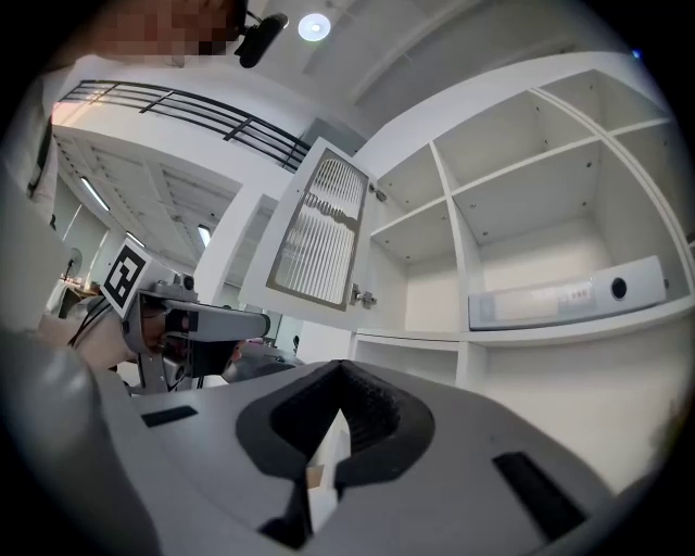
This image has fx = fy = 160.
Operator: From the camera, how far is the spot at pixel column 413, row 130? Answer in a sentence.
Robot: The depth of the spot at pixel column 413, row 130 is 101.7 cm.
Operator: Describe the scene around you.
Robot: I'm facing a white cabinet with open compartments, one holding a white box-like object with a dark oval on its end, and a cabinet door with a glass panel standing open. To the left is another piece of grey equipment with a black-and-white square marker, and part of a person is visible at the upper left. Behind them is a bright room with a black-railed upper level and ceiling lights.
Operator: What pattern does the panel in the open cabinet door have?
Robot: It has narrow vertical ribs or stripes.
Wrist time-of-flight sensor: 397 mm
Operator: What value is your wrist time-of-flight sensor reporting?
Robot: The wrist time-of-flight sensor is reporting 397 mm.
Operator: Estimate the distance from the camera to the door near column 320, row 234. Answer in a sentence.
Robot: The door near column 320, row 234 is at a depth of 43.4 cm.
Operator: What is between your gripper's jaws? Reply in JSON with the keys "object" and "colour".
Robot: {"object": "thin, flat pointed piece", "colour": "white and tan"}
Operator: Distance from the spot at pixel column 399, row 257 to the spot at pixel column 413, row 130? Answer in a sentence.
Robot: From the spot at pixel column 413, row 130 to the spot at pixel column 399, row 257 it is 123.7 cm.
